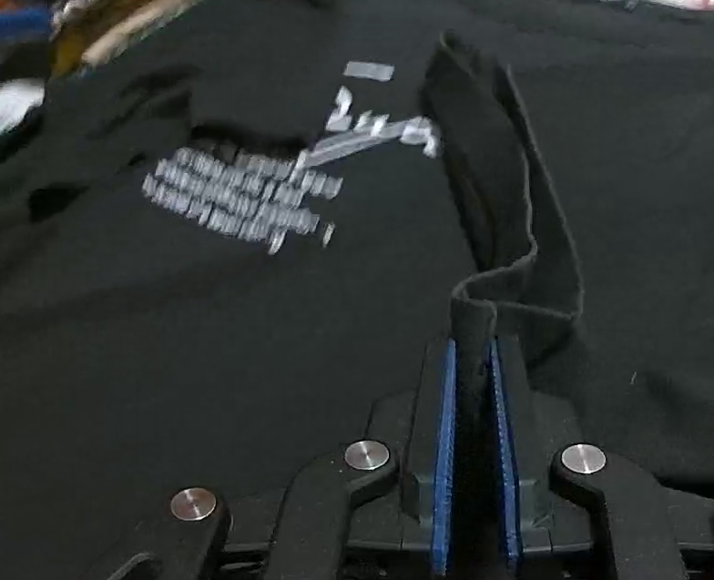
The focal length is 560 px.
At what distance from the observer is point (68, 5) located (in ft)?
0.998

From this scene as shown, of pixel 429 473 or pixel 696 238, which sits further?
pixel 696 238

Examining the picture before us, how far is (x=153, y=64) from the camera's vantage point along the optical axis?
27.8 centimetres

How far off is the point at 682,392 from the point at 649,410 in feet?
0.035

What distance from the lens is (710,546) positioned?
0.060 metres

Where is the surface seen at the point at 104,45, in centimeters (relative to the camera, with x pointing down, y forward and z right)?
(-15.8, 33.5, -18.3)

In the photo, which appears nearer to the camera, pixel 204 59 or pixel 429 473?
pixel 429 473

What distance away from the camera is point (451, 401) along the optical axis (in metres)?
0.091

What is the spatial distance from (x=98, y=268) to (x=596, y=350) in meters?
0.177

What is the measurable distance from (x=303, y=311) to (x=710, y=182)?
0.146 meters

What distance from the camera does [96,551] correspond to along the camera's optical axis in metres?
0.137

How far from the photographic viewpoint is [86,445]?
0.158 m

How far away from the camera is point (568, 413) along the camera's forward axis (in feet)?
0.291

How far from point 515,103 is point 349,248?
80 mm

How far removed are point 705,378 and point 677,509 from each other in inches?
3.18

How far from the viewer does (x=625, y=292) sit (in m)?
0.153

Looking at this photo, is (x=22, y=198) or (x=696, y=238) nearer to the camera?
(x=696, y=238)

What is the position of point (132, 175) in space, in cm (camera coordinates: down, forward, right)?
(-4.7, 23.2, -10.1)

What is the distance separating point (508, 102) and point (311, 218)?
84 mm

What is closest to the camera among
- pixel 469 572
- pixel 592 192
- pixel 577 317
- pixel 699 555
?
pixel 699 555

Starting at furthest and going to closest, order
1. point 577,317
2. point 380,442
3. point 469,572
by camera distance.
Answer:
1. point 577,317
2. point 469,572
3. point 380,442

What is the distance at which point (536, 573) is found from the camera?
0.218 ft

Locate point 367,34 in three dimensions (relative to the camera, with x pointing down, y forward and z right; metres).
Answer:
(-0.127, 0.262, 0.002)
